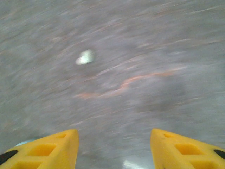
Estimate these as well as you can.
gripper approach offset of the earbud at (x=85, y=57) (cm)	15.8
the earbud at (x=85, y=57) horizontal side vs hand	left
